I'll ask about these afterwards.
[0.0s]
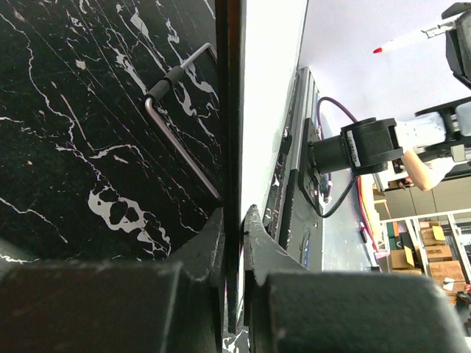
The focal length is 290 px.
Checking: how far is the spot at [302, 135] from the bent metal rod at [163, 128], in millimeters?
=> 365 mm
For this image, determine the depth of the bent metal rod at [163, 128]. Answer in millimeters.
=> 231 mm
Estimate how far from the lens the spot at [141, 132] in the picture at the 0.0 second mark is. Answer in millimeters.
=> 211 mm
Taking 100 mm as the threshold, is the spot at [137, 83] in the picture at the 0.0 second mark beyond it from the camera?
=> Yep
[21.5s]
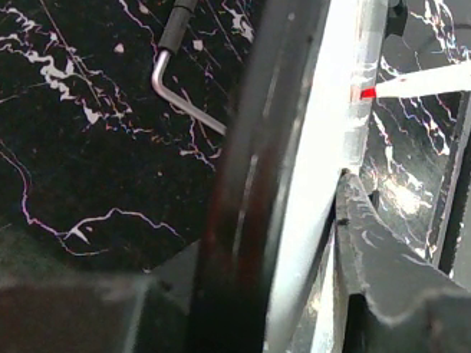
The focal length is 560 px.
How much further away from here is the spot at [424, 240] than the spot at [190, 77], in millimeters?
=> 145 mm
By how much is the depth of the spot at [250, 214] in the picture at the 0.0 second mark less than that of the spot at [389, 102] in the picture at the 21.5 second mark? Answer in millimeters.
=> 299 mm
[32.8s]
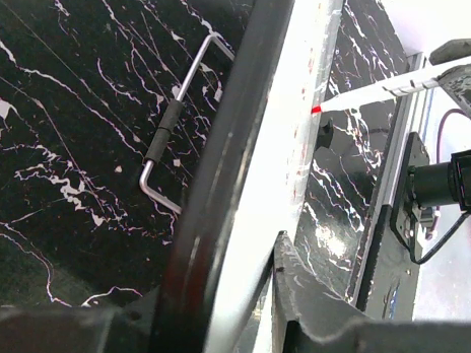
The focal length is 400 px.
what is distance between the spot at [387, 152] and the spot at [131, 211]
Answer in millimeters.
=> 436 mm
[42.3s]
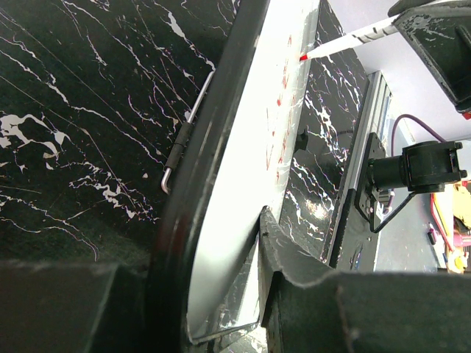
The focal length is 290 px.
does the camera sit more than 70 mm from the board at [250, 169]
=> Yep
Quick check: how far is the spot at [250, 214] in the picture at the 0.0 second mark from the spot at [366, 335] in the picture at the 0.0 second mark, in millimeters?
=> 102 mm
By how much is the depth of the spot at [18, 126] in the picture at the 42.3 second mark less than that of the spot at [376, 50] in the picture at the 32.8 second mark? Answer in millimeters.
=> 400 mm
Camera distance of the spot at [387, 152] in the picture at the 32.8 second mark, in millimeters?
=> 582 mm
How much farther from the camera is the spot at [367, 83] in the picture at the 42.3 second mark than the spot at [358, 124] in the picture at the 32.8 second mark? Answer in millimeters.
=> 147 mm
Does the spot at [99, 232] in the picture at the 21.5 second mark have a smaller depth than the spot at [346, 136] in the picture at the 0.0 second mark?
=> Yep
